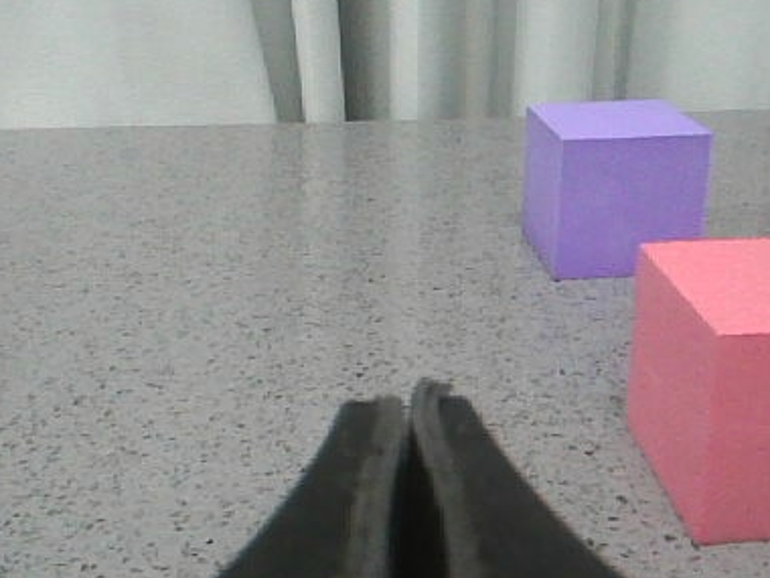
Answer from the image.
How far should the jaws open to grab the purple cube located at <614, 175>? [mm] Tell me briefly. The width of the purple cube located at <614, 175> is 77 mm.
